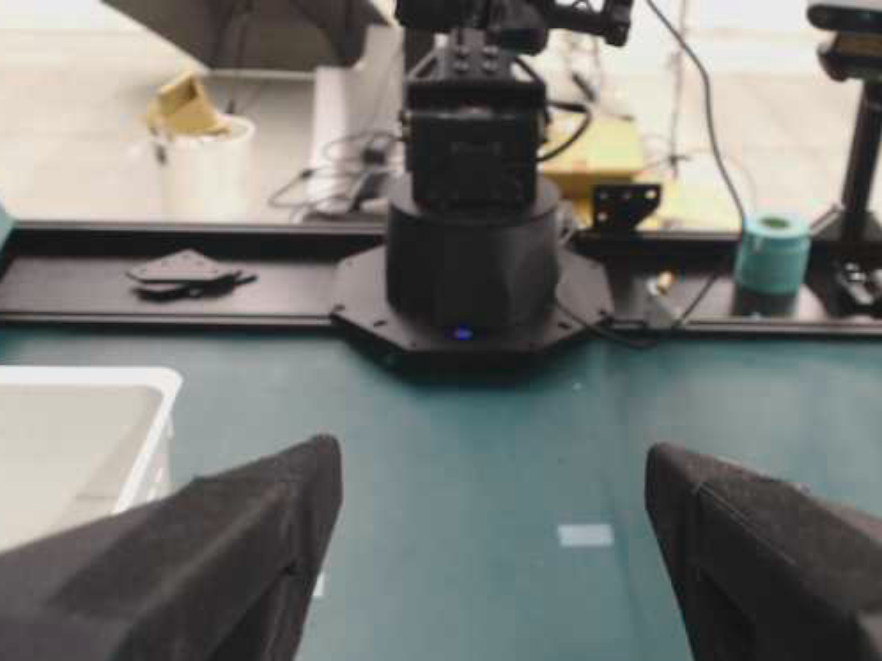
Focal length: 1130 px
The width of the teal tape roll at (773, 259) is 6 centimeters.
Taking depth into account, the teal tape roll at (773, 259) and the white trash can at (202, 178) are 194 centimeters apart.
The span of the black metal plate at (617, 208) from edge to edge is 4 centimeters.
